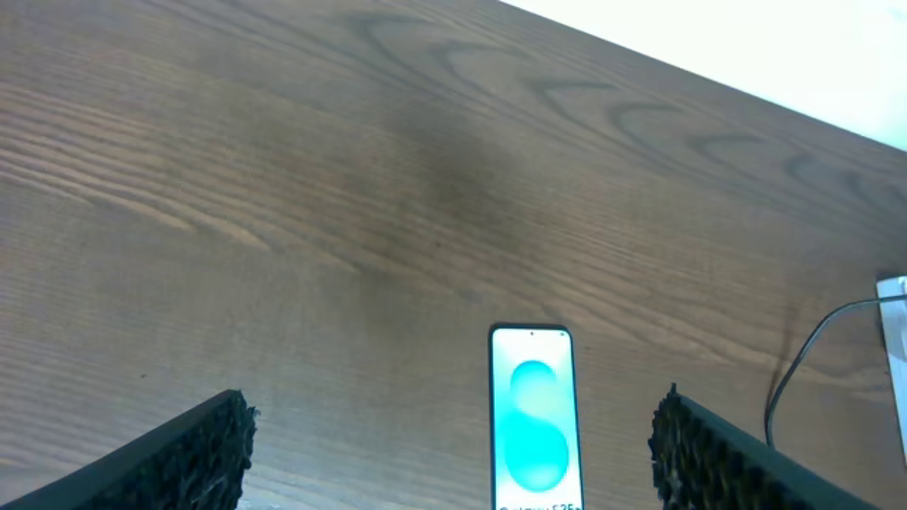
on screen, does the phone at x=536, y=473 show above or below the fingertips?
Below.
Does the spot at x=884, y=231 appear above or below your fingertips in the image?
Above.
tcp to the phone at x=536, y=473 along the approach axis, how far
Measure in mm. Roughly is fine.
182 mm.
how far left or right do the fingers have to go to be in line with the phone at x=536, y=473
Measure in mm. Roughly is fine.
Right: 64 mm.
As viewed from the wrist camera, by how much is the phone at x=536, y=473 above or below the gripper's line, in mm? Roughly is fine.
Down: 246 mm.
